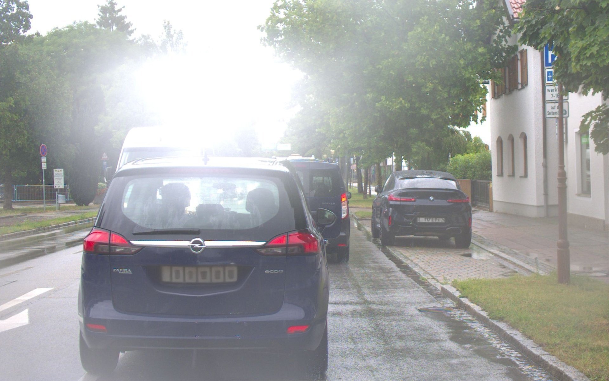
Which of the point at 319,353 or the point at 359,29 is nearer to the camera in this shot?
the point at 319,353

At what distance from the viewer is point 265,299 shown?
7.20m

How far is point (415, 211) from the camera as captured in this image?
22409mm

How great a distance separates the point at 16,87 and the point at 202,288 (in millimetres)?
34444

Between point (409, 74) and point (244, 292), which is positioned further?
point (409, 74)

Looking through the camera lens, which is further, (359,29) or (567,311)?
(359,29)

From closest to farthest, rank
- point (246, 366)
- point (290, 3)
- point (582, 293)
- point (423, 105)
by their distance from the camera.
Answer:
point (246, 366) → point (582, 293) → point (423, 105) → point (290, 3)

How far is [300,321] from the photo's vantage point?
721cm

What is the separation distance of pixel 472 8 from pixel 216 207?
29.6m

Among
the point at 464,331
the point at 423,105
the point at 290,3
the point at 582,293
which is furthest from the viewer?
the point at 290,3

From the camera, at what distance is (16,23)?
3856 centimetres

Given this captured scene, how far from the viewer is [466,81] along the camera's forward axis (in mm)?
34607

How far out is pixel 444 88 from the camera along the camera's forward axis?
3365cm

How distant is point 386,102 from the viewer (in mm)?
34608

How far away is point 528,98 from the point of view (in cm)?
3664

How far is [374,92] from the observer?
35797mm

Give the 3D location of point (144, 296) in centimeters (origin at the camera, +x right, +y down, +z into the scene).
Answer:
(-104, 72, 718)

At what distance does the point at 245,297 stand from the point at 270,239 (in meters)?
0.42

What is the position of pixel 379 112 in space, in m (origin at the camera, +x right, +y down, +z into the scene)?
(2.45, -2.36, 34.64)

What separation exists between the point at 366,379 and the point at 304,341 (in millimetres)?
471

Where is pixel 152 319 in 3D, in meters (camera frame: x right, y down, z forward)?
(-0.98, 0.87, 7.14)

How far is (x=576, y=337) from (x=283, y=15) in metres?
27.7

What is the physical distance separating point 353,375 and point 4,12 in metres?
33.2
